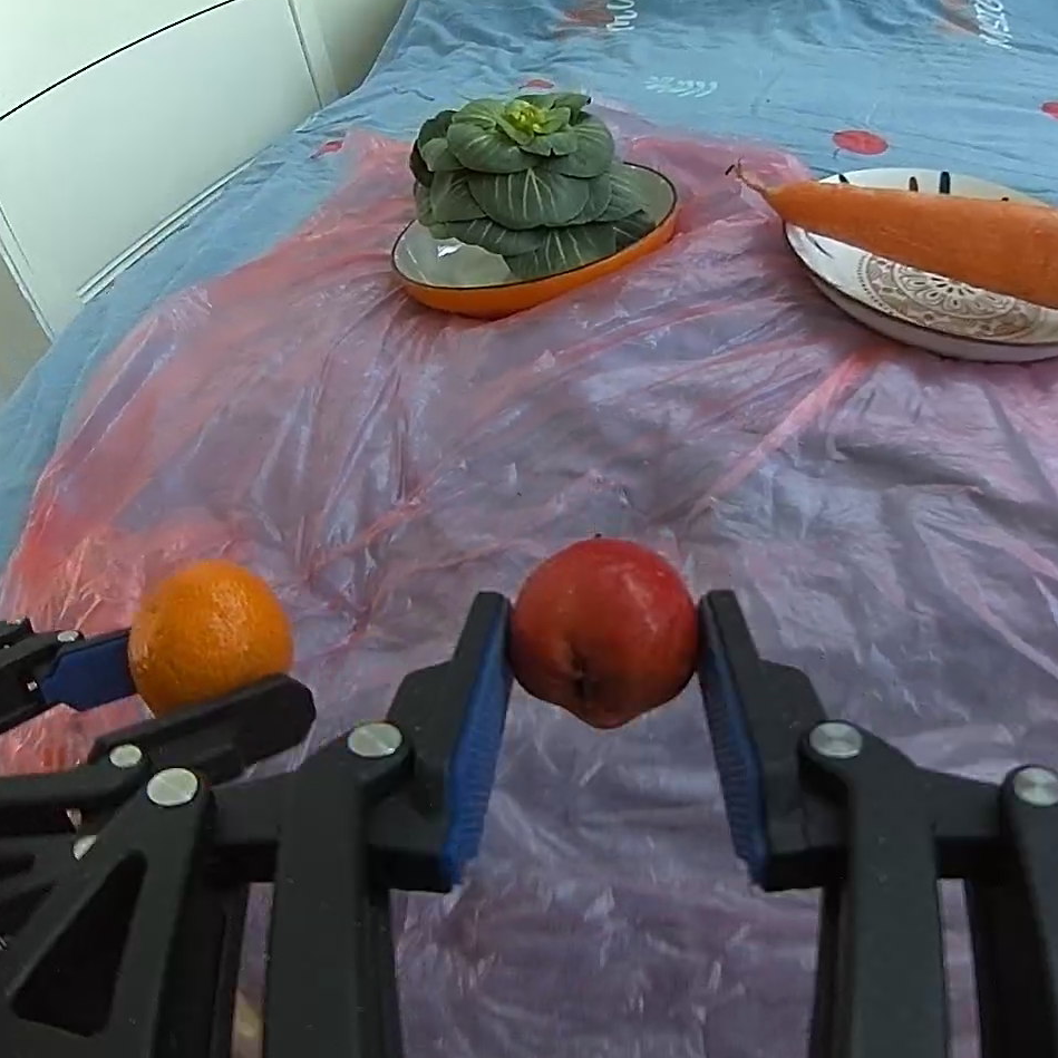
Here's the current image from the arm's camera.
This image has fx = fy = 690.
> For a 0.6 inches opening, is the red fruit near 607,618 narrow enough? Return a boolean.
False
> Say which is nearer to the lens: the red fruit near 607,618 or the carrot near 1027,250.
The red fruit.
